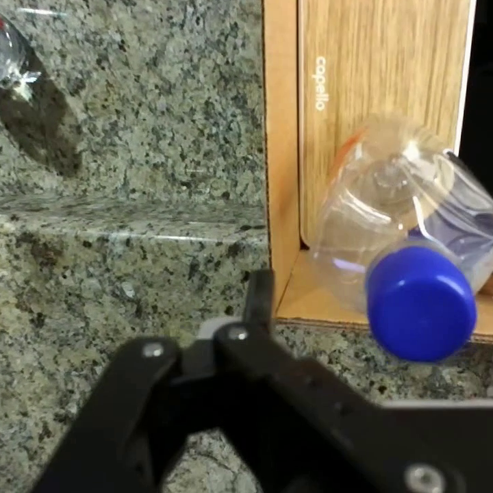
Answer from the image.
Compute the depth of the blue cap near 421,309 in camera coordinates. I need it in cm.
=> 13.7 cm
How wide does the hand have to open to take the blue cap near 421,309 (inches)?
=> 1.2 in
